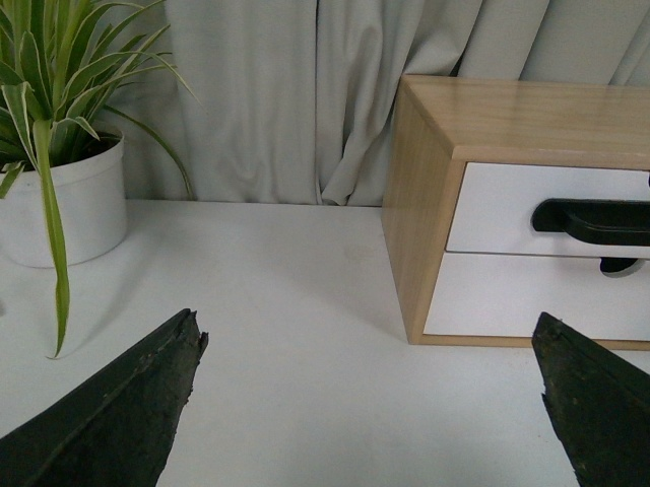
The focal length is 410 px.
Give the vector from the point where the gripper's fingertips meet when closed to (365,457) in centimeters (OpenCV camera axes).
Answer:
(2.1, 14.2, 20.8)

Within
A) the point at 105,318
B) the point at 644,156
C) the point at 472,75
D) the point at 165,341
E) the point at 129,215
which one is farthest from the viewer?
the point at 129,215

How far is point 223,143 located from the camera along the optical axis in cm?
57.5

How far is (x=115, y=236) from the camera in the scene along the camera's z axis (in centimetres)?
51.4

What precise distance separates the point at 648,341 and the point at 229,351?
41.8 cm

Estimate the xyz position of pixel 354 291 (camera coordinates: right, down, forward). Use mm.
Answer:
(35, 50, 473)

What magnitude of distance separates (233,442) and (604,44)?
59.6 cm

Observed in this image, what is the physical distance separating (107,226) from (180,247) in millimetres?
89

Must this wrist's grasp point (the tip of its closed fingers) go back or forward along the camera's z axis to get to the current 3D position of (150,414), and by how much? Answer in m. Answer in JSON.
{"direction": "back", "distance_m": 0.025}

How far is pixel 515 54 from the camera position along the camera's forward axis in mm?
493

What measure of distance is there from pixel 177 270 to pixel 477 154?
0.36m

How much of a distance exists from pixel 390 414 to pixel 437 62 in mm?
412

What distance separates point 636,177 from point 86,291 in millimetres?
529

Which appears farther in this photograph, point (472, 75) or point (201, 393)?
point (472, 75)

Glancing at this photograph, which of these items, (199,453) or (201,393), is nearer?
(199,453)

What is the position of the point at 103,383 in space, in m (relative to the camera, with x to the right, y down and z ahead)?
(-0.039, 0.024, 0.071)

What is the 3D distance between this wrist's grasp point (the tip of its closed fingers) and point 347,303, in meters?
0.36

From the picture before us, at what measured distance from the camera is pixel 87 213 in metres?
0.46

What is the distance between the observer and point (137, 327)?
407 mm

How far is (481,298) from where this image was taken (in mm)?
367

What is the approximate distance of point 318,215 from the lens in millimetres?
619

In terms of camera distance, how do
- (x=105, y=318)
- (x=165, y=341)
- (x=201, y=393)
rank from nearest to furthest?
(x=165, y=341), (x=201, y=393), (x=105, y=318)

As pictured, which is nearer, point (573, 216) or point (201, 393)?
point (573, 216)

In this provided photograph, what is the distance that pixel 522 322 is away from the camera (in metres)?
0.39

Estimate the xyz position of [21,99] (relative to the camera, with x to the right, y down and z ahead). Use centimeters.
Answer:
(-21.8, -10.7, 28.9)

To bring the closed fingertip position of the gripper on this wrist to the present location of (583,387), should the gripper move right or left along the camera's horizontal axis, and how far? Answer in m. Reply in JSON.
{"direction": "right", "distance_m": 0.042}

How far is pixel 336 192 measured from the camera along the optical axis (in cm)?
62.0
